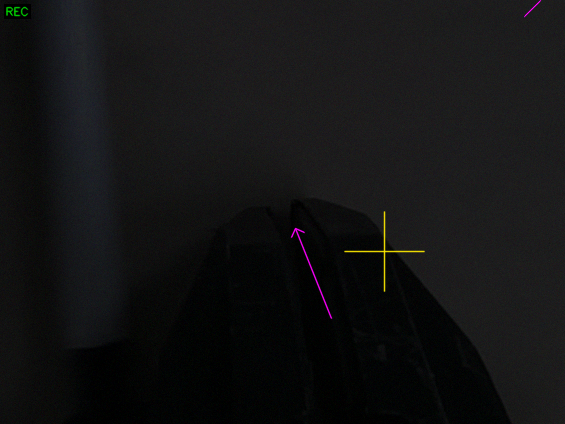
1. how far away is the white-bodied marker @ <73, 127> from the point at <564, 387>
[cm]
8.0 centimetres
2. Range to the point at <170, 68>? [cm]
10.4 centimetres
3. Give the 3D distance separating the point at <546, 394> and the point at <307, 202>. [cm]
4.5 centimetres
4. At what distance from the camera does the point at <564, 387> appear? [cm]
10.8 centimetres
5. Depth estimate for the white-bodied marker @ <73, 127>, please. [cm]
9.7 centimetres
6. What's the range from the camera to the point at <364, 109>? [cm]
10.6 centimetres
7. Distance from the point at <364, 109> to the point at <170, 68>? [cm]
3.0 centimetres
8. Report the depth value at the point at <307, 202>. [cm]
9.9 centimetres
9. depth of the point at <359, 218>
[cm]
9.4 centimetres
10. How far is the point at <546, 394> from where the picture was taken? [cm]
10.8 centimetres
